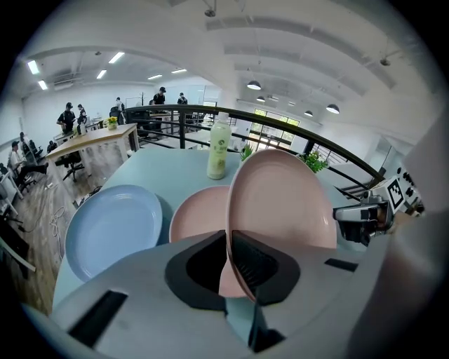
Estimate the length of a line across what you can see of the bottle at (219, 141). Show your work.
Real span ≈ 19.0 cm
Endpoints: (216, 179), (222, 120)
Span in the image = √((222 - 216)² + (179 - 120)²) = 59 px
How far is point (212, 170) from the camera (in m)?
0.352
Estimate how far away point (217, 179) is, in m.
0.374
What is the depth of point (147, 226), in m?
0.179
